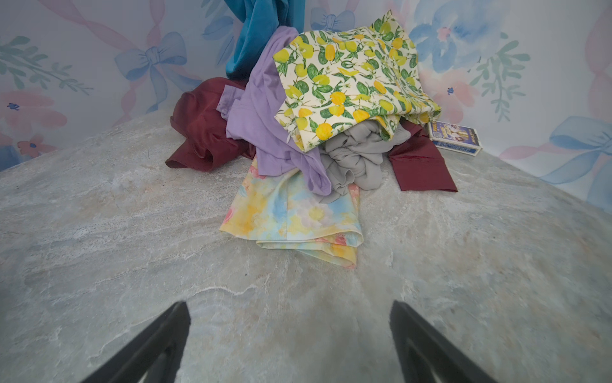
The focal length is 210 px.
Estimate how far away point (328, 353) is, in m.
0.217
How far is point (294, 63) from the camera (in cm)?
30.5
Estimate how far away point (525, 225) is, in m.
0.317
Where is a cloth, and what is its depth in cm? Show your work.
Location: (277, 214)
Edge pixels: (235, 195), (361, 231)
Apparent size = √((361 − 235)² + (231 − 195)²) = 131 px
True size ≈ 17.7 cm
Distance from the camera = focal length × true size ÷ apparent size = 210 × 17.7 ÷ 131 = 28.4 cm
